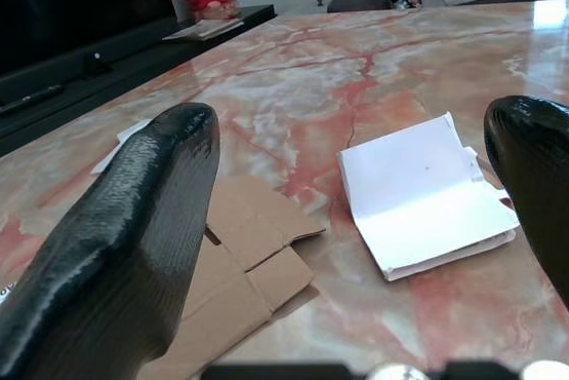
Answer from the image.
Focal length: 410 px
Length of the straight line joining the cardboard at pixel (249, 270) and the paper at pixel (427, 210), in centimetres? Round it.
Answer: About 12 centimetres.
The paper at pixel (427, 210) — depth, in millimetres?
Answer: About 264 millimetres.
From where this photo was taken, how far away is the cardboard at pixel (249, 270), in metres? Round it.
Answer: About 0.25 metres.
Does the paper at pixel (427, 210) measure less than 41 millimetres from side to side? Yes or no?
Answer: No.
